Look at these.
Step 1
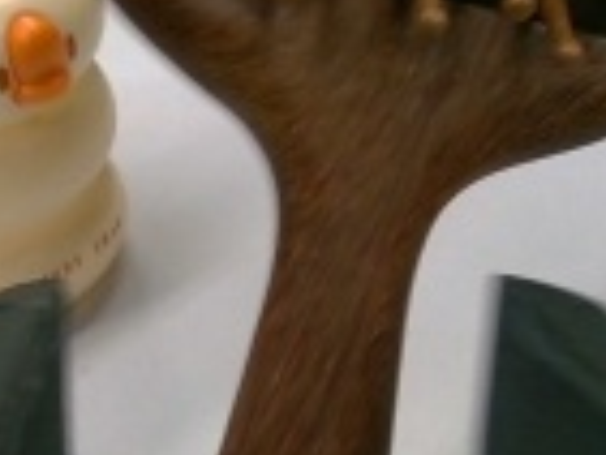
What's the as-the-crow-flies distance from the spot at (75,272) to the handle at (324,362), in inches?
7.4

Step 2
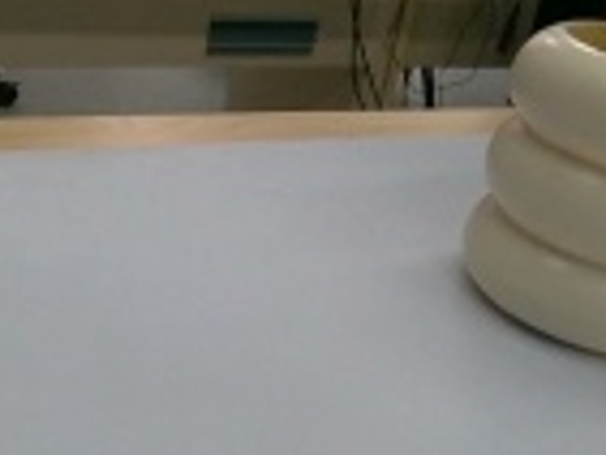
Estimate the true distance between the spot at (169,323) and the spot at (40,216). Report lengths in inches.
3.5

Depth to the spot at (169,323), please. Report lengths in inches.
12.1

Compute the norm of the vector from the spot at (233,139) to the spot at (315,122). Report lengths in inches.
3.0

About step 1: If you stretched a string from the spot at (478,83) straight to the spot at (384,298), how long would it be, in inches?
1.3

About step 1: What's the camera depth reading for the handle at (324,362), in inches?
3.5

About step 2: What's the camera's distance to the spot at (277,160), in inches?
18.1

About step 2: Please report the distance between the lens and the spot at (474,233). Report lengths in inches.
14.3

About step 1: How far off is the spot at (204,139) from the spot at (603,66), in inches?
10.1

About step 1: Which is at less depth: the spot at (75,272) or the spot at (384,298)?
spot at (384,298)

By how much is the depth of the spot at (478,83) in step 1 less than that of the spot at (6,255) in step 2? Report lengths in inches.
8.4

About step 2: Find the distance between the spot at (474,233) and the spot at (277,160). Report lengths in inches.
5.1

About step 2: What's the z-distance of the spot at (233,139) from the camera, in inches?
20.4

